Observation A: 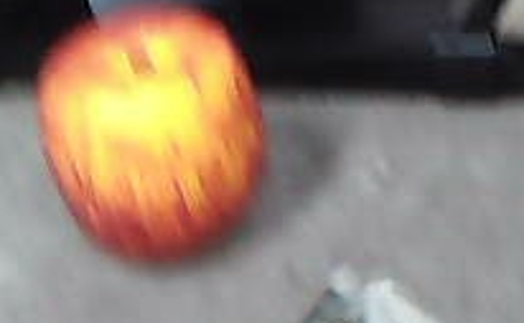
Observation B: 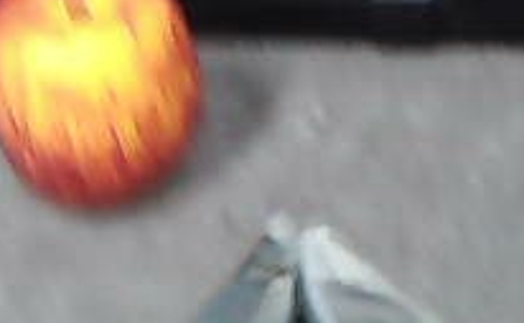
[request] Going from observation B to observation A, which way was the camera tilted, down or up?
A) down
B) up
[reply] B
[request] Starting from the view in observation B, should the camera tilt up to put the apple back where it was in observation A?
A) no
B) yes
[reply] B
